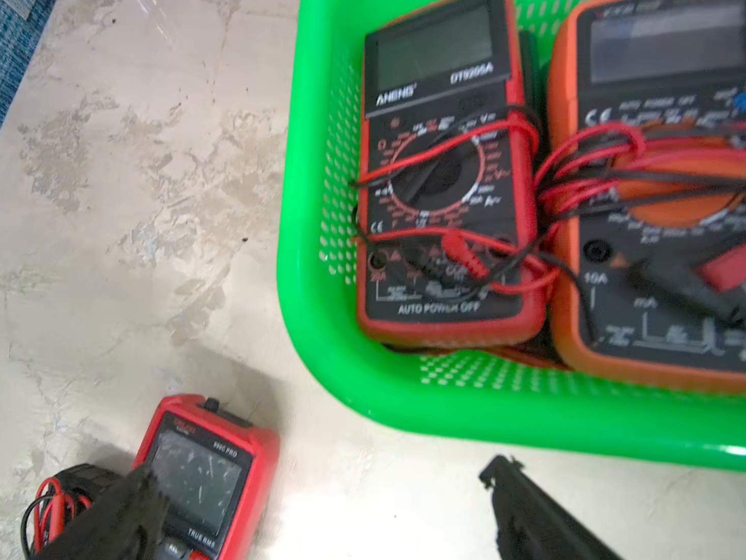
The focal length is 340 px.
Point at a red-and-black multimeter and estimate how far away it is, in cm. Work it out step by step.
Position in the image: (447, 120)
Edges: (359, 173), (531, 165)
Size in pixels = √((531 - 359)² + (173 - 165)²) = 172 px
Physical size ≈ 8.5 cm
Distance = focal length × physical size / size in pixels = 340 × 8.5 / 172 = 16.8 cm
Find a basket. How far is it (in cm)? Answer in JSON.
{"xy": [467, 394], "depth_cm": 13.7}
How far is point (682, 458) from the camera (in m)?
0.116
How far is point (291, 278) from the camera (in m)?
0.160
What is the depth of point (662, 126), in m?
0.148
